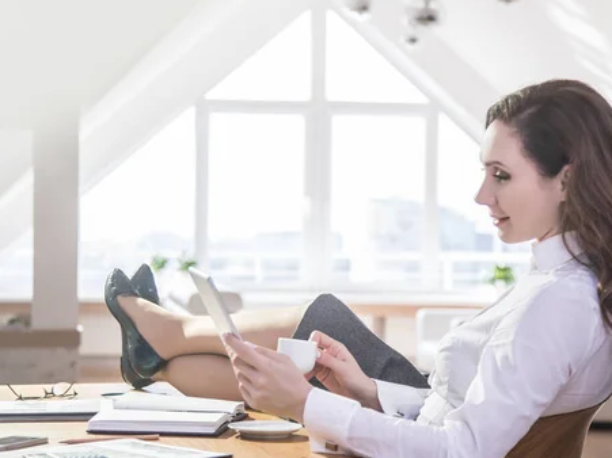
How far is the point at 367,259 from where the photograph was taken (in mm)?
9539

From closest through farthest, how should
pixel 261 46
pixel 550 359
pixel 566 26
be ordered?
1. pixel 550 359
2. pixel 566 26
3. pixel 261 46

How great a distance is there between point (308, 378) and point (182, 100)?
711cm

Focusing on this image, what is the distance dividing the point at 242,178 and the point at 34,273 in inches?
171

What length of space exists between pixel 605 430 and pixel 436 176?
3.95 m

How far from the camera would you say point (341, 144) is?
9405mm

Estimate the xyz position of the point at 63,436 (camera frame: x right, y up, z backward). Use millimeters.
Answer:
(-389, -334, -1809)

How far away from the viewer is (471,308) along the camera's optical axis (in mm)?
8698

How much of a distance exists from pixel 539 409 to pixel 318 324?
0.68 m

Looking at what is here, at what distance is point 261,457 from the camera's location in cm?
168

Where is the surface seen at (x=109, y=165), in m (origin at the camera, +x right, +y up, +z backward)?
(-1.55, 0.50, -8.87)

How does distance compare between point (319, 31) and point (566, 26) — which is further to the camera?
point (319, 31)

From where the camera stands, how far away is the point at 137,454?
1617 mm

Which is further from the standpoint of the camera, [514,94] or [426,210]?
[426,210]

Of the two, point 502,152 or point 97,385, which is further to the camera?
point 97,385

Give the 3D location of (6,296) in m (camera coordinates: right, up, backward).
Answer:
(-2.29, -0.51, -8.58)

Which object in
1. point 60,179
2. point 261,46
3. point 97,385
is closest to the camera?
point 97,385

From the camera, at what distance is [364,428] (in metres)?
1.67

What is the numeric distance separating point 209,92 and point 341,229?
1.58 meters

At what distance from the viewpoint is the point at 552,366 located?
5.48 ft

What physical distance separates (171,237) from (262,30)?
1.83 metres

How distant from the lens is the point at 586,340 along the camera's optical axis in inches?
66.8

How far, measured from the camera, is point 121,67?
5.07 m
